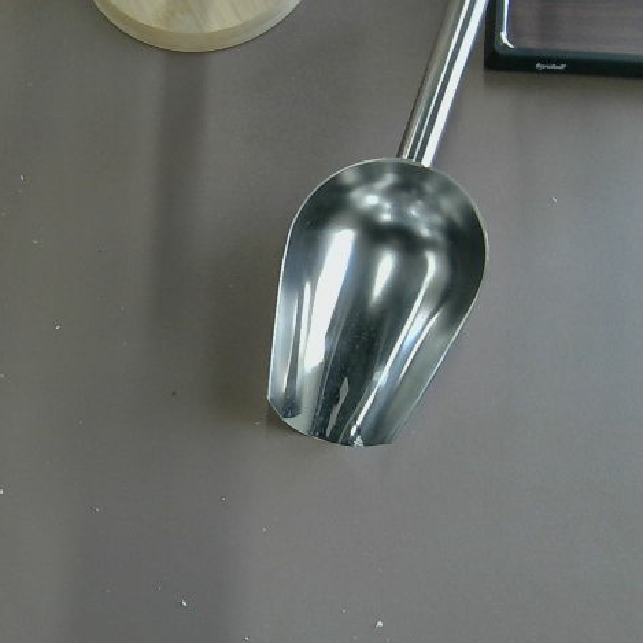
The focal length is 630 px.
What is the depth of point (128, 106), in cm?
37.1
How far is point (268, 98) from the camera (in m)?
0.365
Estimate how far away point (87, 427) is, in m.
0.351
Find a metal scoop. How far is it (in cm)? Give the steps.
Pixel: (380, 316)
Endpoints: (308, 196), (485, 240)
Apparent size = sqrt((485 - 308)^2 + (240 - 196)^2) = 182 px
True size: about 8.7 cm
Distance from the camera = focal length * true size / apparent size = 630 * 8.7 / 182 = 30.1 cm
